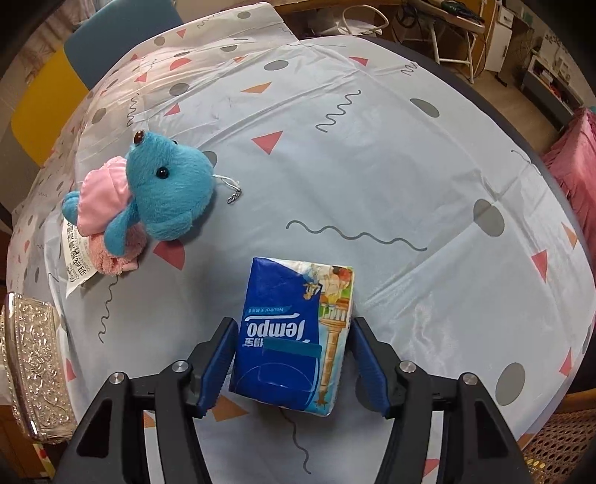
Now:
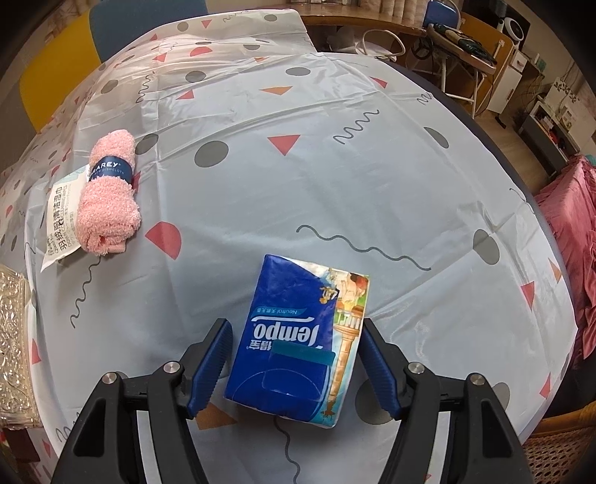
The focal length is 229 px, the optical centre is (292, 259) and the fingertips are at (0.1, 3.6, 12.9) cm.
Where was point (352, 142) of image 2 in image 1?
[335, 128]
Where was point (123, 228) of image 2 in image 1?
[131, 247]
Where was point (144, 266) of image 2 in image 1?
[155, 280]
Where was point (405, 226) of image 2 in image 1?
[396, 207]
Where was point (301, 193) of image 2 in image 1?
[288, 189]
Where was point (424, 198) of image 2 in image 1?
[413, 174]
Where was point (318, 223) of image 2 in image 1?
[306, 217]
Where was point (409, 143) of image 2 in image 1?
[395, 119]
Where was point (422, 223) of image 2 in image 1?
[413, 201]
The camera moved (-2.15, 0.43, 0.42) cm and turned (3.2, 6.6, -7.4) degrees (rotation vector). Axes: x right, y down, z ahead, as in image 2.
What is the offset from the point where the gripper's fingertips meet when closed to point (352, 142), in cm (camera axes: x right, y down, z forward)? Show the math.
Same point in image 1: (335, 128)
Lens distortion: large, but it has little effect on this depth
Corrected for the turn = (335, 128) rotated by (-3.2, -6.6, 7.4) degrees = (322, 151)
Disparity in x = 322 − 352 = -30 px
Pixels from centre = 322 − 292 = 30 px
Depth = (focal length × move right − pixels from centre × move ahead) / disparity = (229 × (-2.15) − 30 × 0.42) / (-30) = (-492.35 − 12.6) / (-30) = -504.95 / (-30) = 16.8 cm
Right of the camera ≈ 5.0 cm
Down from the camera ≈ -9.8 cm
From the fingertips = (right, down, depth) − fingertips = (5.0, -9.8, 16.8) − (0.1, 3.6, 12.9) = (4.9, -13.4, 3.9) cm
Would closing now pinch that exact spot? no
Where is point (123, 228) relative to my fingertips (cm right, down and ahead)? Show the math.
Same point in image 1: (131, 247)
Lens distortion: large, but it has little effect on this depth
Corrected for the turn = (131, 247) rotated by (-3.2, -6.6, 7.4) degrees = (91, 235)
Disparity in x = 91 − 123 = -32 px
Pixels from centre = 91 − 292 = -201 px
Depth = (focal length × move right − pixels from centre × move ahead) / disparity = (229 × (-2.15) − (-201) × 0.42) / (-32) = (-492.35 − (-84.42)) / (-32) = -407.93 / (-32) = 12.7 cm
Right of the camera ≈ -11.8 cm
Down from the camera ≈ -2.3 cm
From the fingertips = (right, down, depth) − fingertips = (-11.8, -2.3, 12.7) − (0.1, 3.6, 12.9) = (-11.9, -5.9, -0.2) cm
Would closing now pinch that exact spot? no
